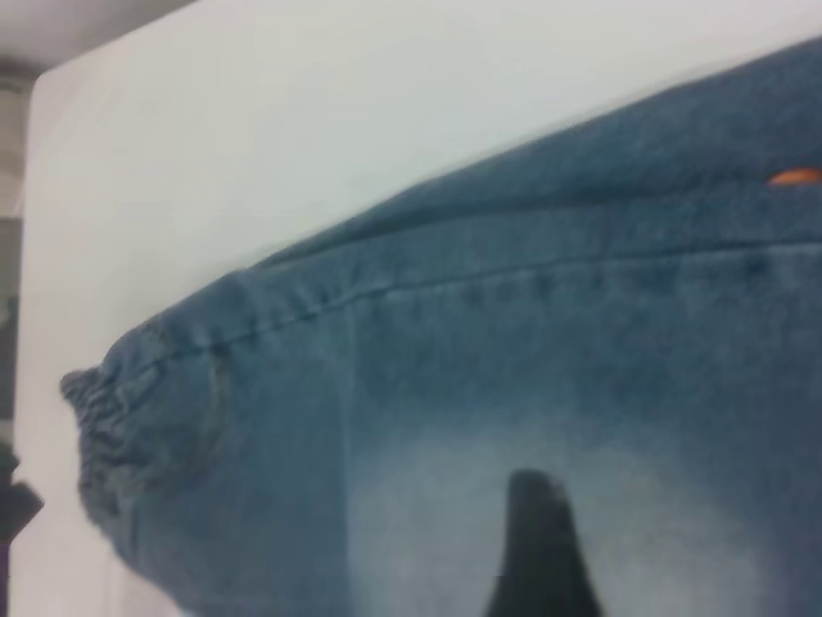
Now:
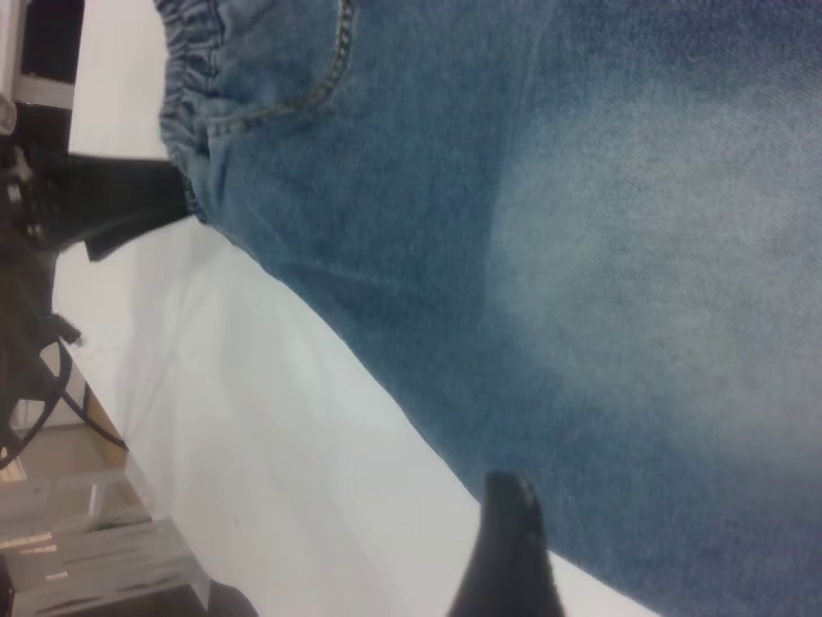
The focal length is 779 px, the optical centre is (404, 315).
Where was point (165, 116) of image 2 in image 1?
[82, 486]
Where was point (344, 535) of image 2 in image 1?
out of view
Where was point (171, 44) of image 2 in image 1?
[81, 423]
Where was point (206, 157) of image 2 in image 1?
[118, 517]
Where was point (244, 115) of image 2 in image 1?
[146, 476]
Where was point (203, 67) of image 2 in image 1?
[109, 440]
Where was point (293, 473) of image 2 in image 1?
out of view
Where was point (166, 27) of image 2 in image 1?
[76, 410]
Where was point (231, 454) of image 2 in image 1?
out of view
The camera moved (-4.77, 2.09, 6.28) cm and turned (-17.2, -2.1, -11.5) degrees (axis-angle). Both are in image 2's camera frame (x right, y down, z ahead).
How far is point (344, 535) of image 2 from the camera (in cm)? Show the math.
In image 1: out of view, so can't triangulate
Depth by eye ≈ 38.0 cm
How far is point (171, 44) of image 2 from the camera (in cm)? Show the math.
In image 1: (81, 423)
Lens distortion: small
Corrected for the turn = (81, 423) rotated by (17.2, 2.1, 11.5) degrees = (118, 125)
Parallax in y = 125 − 44 = 81 px
Pixels from centre = 125 − 315 = -190 px
Depth = (focal length × move down − pixels from centre × move ahead) / parallax = (779 × 2.09 − (-190) × 6.28) / 81 = (1628.11 − (-1193.2)) / 81 = 2821.31 / 81 = 34.8 cm
